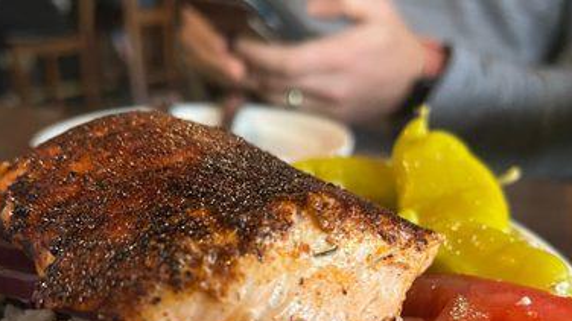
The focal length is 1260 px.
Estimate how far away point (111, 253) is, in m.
0.278
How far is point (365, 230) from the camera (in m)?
0.283
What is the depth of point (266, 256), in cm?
26.9
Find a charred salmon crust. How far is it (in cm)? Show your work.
Location: (203, 236)
Opposite edges: (5, 193), (413, 279)
Apparent size = √((413 - 5)² + (279 - 193)²) = 417 px
True size ≈ 9.3 cm
Depth = focal length · true size / apparent size = 1260 · 9.3 / 417 = 28.1 cm
